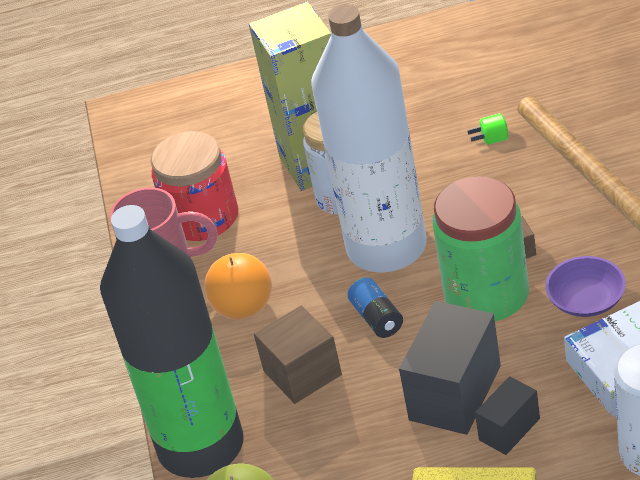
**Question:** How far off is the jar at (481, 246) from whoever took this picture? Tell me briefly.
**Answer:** The depth is 1.76m.

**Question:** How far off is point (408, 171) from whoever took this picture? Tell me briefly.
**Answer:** The depth is 1.85m.

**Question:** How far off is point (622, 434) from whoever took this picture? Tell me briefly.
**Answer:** The depth is 1.65m.

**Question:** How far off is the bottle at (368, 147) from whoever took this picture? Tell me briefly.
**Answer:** The depth is 1.80m.

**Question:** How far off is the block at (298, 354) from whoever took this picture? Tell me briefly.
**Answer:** The depth is 1.78m.

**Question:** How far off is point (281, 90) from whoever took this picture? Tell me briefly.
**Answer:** The depth is 1.93m.

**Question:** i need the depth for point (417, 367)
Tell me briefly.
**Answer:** It's roughly 1.71m from the lens.

